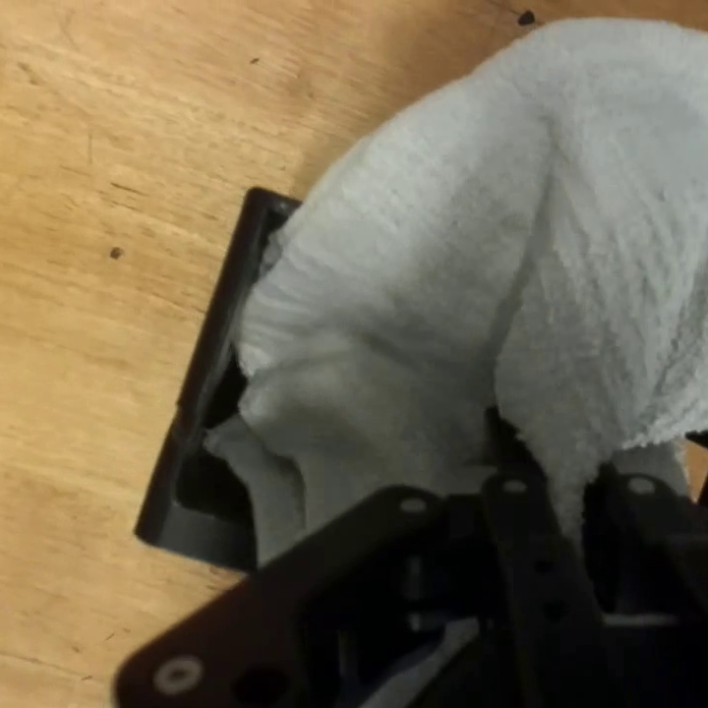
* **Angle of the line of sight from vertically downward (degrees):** 8 deg
